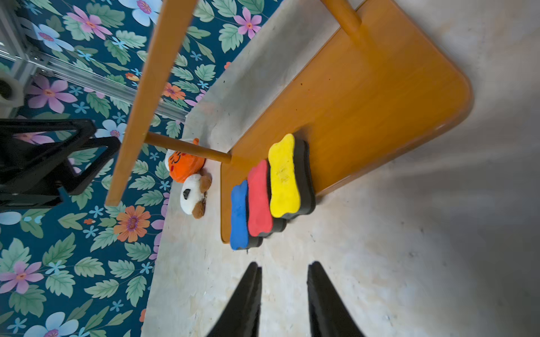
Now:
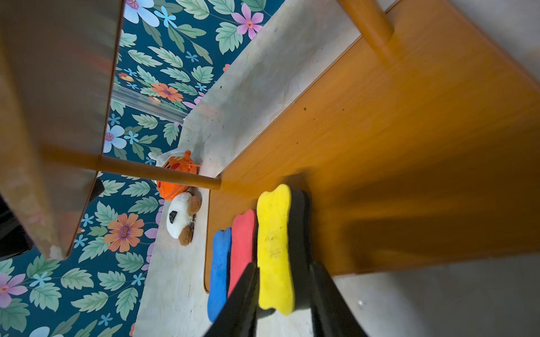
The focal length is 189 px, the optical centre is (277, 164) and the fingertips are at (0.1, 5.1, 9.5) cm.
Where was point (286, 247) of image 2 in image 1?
[293, 171]
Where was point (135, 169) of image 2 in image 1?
[168, 142]
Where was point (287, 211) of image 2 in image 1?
[292, 149]
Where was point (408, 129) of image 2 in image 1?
[370, 82]
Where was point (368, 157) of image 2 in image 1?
[346, 106]
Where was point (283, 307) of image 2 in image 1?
[293, 208]
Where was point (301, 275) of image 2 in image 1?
[303, 188]
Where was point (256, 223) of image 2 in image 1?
[268, 166]
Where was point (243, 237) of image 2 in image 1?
[258, 180]
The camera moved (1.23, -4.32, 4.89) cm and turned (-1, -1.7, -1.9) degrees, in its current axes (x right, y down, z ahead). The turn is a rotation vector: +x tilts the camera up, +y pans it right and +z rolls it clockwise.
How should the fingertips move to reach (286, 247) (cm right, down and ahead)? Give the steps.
Same point in image 1: (293, 171)
Lens distortion: small
Corrected for the turn = (293, 171) rotated by (1, 1.7, 1.9) degrees = (298, 168)
Shift in y = 168 - 247 = -79 px
Pixels from centre = 168 - 164 = 4 px
Depth = (focal length * move down - pixels from centre * move ahead) / shift = (189 * (-4.32) - 4 * 4.89) / (-79) = (-816.48 - 19.56) / (-79) = -836.04 / (-79) = 10.6 cm
Right of the camera ~ 0.5 cm
Down from the camera ~ 4.4 cm
Offset = (right, down, depth) - fingertips = (0.5, 4.4, 10.6) - (0.1, 5.1, 9.5) = (0.4, -0.7, 1.1) cm
Between the fingers? maybe
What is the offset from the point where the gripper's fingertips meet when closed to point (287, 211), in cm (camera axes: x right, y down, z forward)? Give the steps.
Same point in image 1: (292, 149)
Lens distortion: small, but non-square pixels can throw off triangulation
Depth ~ 12.0 cm
Right of the camera ~ 0.6 cm
Down from the camera ~ 2.8 cm
Offset = (right, down, depth) - fingertips = (0.6, 2.8, 12.0) - (0.1, 5.1, 9.5) = (0.5, -2.3, 2.5) cm
Between the fingers? no
